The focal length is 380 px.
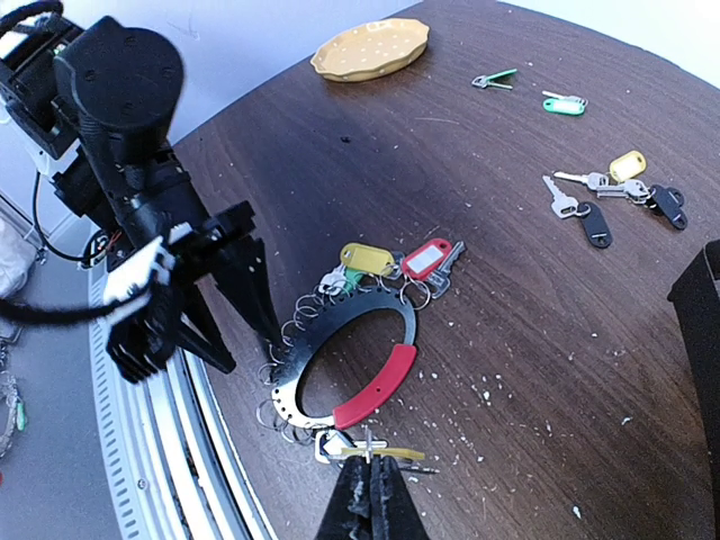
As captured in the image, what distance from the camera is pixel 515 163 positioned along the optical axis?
1.136ft

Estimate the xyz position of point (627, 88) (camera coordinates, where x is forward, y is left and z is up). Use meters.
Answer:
(0.362, -0.325, 0.222)

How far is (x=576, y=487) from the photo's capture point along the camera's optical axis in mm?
190

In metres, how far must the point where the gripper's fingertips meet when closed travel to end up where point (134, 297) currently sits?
0.130

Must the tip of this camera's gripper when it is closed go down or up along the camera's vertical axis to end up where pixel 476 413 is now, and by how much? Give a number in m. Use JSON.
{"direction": "down", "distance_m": 0.044}

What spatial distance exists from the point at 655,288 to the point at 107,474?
524 millimetres

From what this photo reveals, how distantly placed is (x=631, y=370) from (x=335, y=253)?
267 millimetres

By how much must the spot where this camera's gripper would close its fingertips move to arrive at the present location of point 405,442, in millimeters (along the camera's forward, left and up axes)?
(151, -26, -66)

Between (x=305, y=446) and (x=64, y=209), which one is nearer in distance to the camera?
(x=305, y=446)

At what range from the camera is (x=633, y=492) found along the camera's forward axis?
173 mm

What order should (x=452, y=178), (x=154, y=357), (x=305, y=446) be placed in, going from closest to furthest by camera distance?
(x=154, y=357), (x=305, y=446), (x=452, y=178)

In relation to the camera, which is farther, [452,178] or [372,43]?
[372,43]

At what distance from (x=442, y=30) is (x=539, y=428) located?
60.2 centimetres

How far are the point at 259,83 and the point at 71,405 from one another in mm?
647

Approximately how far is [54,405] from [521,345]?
0.534 m

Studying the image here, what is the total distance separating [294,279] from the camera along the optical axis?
350 mm

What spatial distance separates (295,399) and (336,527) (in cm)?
23.4

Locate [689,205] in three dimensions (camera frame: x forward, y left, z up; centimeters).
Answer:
(26.2, -29.9, 5.7)

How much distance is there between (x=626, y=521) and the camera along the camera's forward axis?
0.540 feet

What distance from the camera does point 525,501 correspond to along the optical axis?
0.645 feet

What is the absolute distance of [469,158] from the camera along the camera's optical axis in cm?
36.8

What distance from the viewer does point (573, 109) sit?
35.9 cm

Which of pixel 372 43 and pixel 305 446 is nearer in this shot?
pixel 305 446

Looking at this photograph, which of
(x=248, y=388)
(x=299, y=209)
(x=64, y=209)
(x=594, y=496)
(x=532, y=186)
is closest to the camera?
(x=594, y=496)

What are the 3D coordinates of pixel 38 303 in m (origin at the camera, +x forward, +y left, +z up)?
(0.493, 0.566, -0.063)

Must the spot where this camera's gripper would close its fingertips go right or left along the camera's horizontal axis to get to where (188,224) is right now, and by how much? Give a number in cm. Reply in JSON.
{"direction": "left", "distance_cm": 10.7}

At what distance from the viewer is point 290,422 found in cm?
27.4
